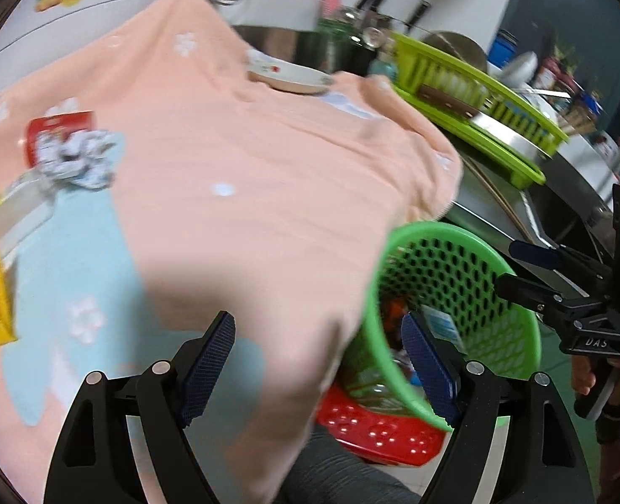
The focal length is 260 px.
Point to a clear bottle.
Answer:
(14, 206)

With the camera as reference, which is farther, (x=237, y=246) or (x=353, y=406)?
(x=353, y=406)

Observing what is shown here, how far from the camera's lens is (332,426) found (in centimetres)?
36.4

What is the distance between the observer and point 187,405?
0.063m

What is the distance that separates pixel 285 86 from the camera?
40.3 centimetres

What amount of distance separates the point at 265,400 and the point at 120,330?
10.7 centimetres

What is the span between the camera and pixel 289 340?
16.0cm

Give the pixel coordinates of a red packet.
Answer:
[60,126]

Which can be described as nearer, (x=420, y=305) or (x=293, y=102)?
(x=293, y=102)

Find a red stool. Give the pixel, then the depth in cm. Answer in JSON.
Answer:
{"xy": [380, 425], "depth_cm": 36.9}

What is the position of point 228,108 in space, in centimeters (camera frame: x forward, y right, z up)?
(33.2, -12.4, 21.3)

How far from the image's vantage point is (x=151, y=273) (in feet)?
0.545

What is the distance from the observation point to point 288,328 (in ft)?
0.543

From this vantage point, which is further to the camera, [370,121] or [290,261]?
[370,121]

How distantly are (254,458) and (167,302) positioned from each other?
0.116 m

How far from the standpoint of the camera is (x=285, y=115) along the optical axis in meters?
0.329

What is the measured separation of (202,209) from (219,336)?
0.479ft

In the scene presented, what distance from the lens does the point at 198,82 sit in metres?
0.342

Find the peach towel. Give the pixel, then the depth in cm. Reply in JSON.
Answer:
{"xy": [253, 164], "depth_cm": 25.8}

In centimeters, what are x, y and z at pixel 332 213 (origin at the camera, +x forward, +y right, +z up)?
(23.4, 2.0, 3.5)

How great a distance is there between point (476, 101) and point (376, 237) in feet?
1.286
